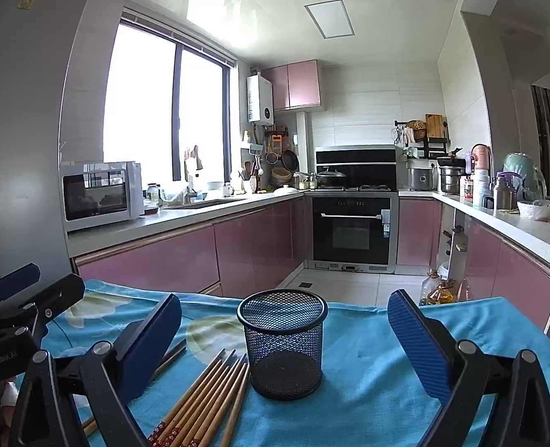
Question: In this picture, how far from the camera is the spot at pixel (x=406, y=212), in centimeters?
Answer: 214.8 centimeters

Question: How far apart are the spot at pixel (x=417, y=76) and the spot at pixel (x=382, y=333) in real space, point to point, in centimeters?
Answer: 308.8 centimeters

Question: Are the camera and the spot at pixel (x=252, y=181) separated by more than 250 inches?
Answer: no

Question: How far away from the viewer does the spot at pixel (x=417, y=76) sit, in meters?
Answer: 2.271 meters

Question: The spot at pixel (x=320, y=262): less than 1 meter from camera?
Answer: no

